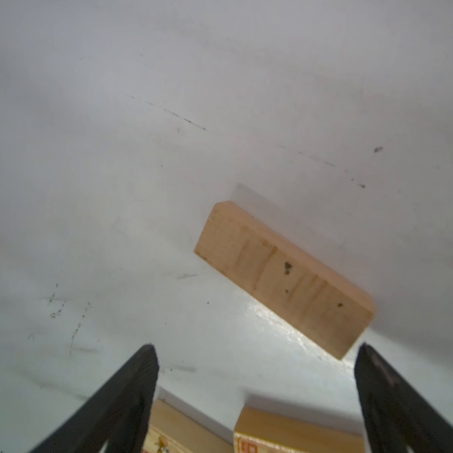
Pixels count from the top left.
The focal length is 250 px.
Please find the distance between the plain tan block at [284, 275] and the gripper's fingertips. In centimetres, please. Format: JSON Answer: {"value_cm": 3.2}
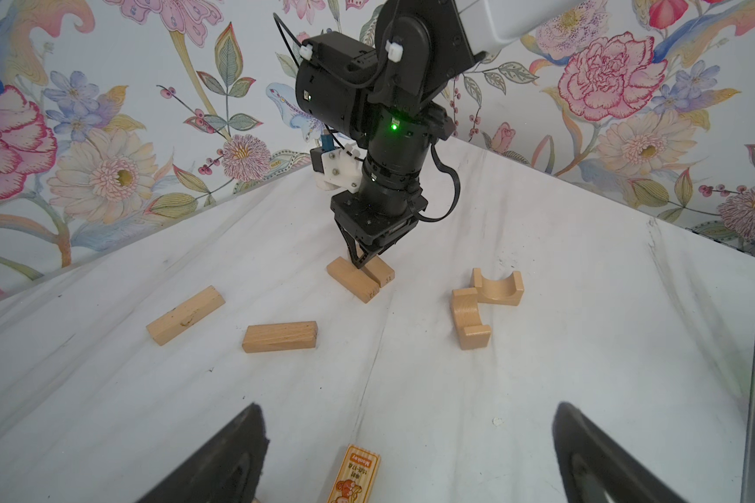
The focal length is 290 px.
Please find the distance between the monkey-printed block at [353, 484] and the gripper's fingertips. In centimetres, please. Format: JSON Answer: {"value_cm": 19.1}
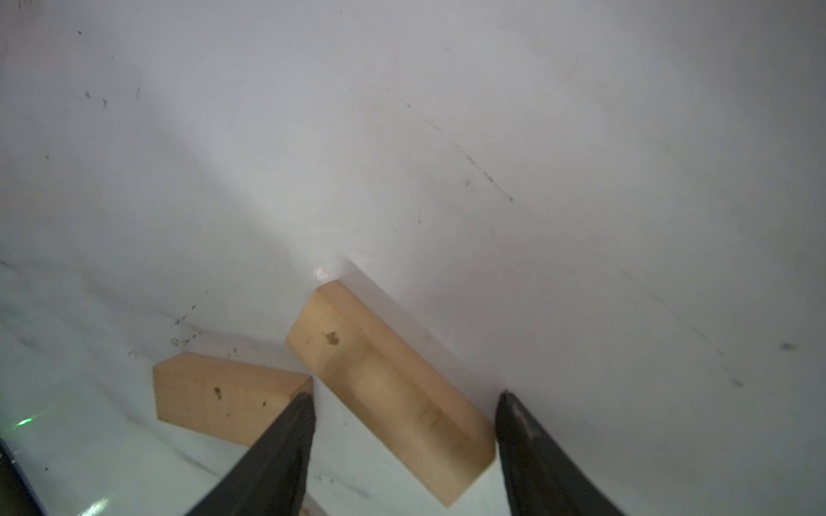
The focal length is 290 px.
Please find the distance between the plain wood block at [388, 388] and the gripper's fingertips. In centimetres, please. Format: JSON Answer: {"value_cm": 0.7}
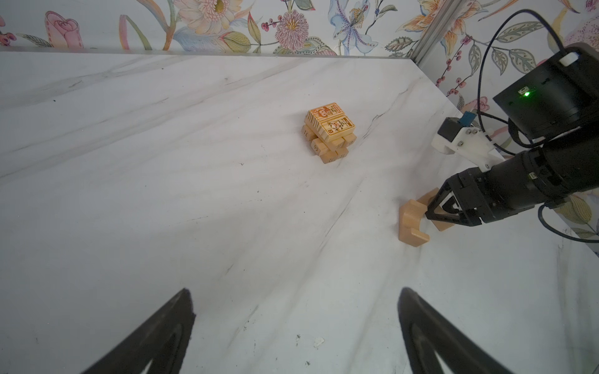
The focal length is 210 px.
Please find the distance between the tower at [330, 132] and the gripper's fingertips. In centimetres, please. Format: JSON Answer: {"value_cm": 27.2}
